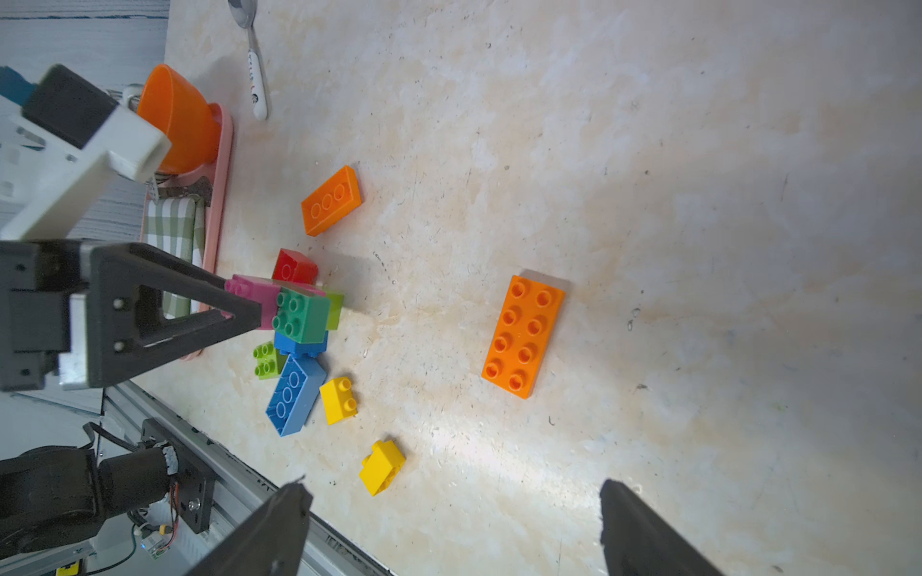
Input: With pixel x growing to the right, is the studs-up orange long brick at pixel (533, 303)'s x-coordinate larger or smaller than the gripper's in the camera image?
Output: larger
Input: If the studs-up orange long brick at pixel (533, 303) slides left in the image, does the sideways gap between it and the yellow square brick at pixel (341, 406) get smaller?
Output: yes
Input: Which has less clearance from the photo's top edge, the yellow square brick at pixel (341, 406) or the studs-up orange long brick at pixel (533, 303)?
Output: the studs-up orange long brick
